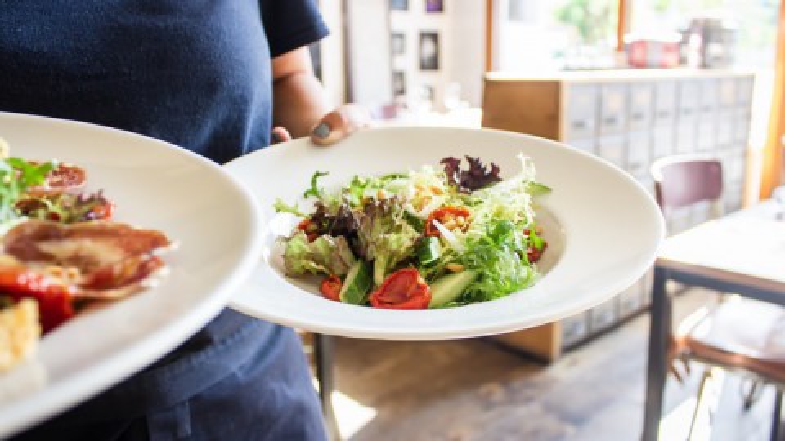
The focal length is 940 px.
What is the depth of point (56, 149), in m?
0.545
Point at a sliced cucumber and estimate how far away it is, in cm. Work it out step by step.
Pixel: (450, 286)
Edge pixels: (429, 304), (476, 271)
Size in pixels = √((476 - 429)² + (304 - 271)²) = 57 px
Actual size ≈ 3.8 cm
Depth = focal length · actual size / size in pixels = 940 · 3.8 / 57 = 62.7 cm
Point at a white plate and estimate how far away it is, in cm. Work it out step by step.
Pixel: (573, 226)
Edge pixels: (265, 232), (661, 232)
Size in pixels = 661 - 265 = 396 px
Actual size ≈ 25.9 cm
Depth = focal length · actual size / size in pixels = 940 · 25.9 / 396 = 61.5 cm
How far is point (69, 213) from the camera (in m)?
0.493
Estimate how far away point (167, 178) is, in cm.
50.7
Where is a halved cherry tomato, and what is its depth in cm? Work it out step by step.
Pixel: (403, 291)
Edge pixels: (370, 298), (429, 286)
Size in pixels = √((429 - 370)² + (298 - 286)²) = 60 px
Actual size ≈ 3.8 cm
Depth = focal length · actual size / size in pixels = 940 · 3.8 / 60 = 59.5 cm
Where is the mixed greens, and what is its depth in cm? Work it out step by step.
Pixel: (419, 237)
Edge pixels: (285, 247), (537, 227)
Size in pixels = √((537 - 285)² + (247 - 227)²) = 253 px
Actual size ≈ 17.6 cm
Depth = focal length · actual size / size in pixels = 940 · 17.6 / 253 = 65.4 cm
